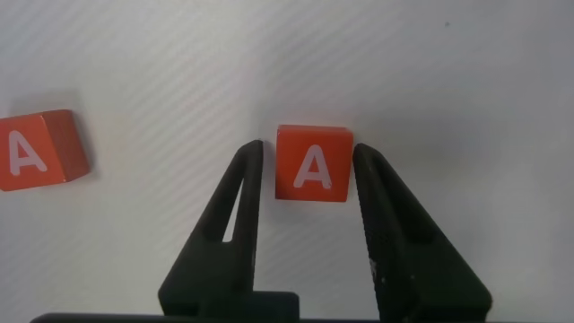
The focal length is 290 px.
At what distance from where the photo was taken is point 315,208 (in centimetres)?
13.2

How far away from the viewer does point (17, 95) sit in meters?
0.121

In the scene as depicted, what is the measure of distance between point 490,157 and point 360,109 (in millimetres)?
61

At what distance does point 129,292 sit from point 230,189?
87 millimetres

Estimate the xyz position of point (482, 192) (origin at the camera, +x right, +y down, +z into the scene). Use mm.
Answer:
(88, 12, 129)

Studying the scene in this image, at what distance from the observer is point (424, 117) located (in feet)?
0.395

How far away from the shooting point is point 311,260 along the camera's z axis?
0.454 ft

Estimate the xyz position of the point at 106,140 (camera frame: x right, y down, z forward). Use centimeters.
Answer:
(-7.7, -1.1, 12.5)

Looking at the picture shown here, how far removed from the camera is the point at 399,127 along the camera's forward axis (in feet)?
0.400

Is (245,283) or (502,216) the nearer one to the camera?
(245,283)

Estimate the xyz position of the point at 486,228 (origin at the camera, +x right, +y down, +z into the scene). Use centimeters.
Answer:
(9.3, 2.9, 13.3)

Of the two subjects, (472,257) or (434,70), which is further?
(472,257)

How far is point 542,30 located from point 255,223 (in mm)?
131

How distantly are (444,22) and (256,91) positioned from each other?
0.255 feet

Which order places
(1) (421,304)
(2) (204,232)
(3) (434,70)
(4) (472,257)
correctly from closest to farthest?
(1) (421,304) < (2) (204,232) < (3) (434,70) < (4) (472,257)

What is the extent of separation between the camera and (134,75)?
4.64 inches

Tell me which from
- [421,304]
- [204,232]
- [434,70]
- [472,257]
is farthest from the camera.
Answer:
[472,257]

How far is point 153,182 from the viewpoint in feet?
0.425

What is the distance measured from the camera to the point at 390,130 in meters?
0.122

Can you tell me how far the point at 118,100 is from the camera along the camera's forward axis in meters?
0.121

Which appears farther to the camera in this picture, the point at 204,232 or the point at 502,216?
the point at 502,216

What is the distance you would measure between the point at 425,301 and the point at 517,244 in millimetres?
99

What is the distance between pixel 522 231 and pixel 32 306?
0.796 ft
